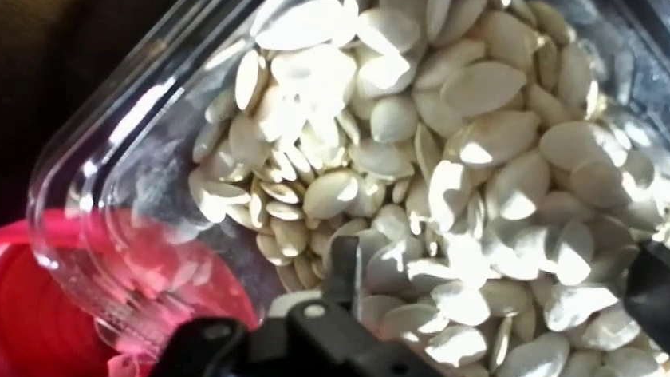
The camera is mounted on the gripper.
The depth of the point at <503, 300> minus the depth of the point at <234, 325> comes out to six centimetres.
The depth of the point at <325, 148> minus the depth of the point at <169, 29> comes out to three centimetres.
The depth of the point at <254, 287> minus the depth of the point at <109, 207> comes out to four centimetres.
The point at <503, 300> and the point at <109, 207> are eleven centimetres apart.
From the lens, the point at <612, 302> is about sixteen centimetres away.
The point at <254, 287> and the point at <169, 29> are eight centimetres apart.
